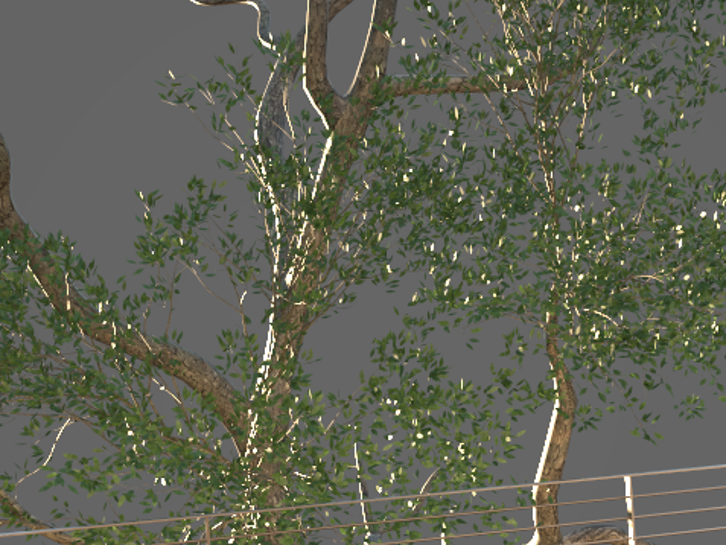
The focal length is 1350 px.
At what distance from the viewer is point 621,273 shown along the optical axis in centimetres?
874

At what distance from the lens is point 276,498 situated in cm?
1314

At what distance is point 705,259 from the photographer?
25.3ft

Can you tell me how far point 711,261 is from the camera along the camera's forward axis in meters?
7.18

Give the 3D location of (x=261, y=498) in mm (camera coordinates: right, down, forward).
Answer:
(-594, 1333, 7993)

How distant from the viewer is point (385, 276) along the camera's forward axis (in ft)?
30.1

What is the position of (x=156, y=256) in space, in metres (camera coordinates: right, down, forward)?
(-1.22, -0.09, 8.31)

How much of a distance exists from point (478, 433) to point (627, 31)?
2797 mm

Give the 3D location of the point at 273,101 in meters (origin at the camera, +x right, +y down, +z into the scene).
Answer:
(-0.96, -1.89, 15.29)

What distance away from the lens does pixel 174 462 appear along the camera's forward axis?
7.05 meters

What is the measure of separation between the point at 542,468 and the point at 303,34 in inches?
273

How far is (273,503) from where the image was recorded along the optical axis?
1311 cm

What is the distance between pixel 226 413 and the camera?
514 inches

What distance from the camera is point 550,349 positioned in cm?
992

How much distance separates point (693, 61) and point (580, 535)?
4.92 meters

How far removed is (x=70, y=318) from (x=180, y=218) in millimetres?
1077
